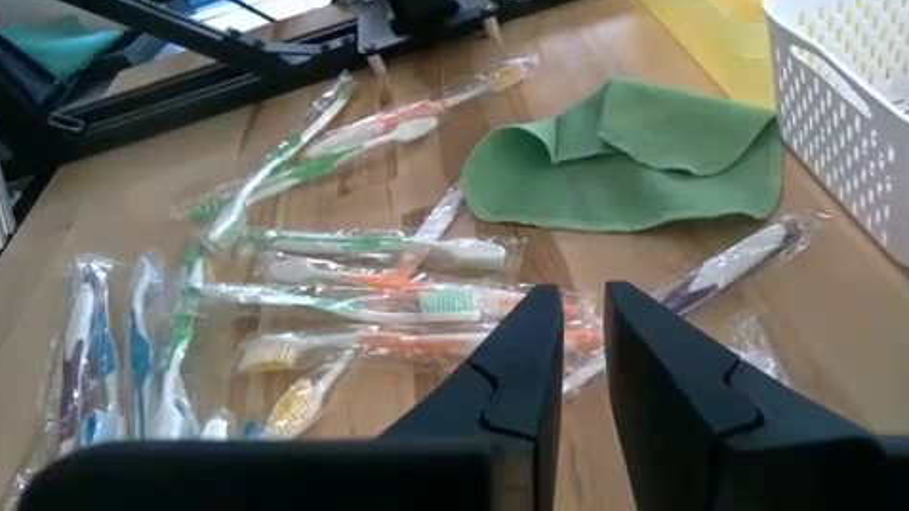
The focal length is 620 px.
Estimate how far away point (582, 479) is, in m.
0.240
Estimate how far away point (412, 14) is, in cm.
53.5
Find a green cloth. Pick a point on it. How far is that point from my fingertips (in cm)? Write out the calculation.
Where the fingertips would meet: pixel (592, 304), depth ≈ 10.9 cm
Green cloth: pixel (658, 157), depth ≈ 35.4 cm
Ahead = object depth − fingertip depth = 35.4 − 10.9 = 24.5 cm
Right of the fingertips ≈ 6.1 cm
Down from the fingertips ≈ -4.2 cm
Total distance = √(ahead² + right² + down²) = √(24.5² + 6.1² + (-4.2)²) = 25.6 cm
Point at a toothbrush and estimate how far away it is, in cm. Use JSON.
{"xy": [225, 229], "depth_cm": 39.9}
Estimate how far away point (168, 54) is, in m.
0.659
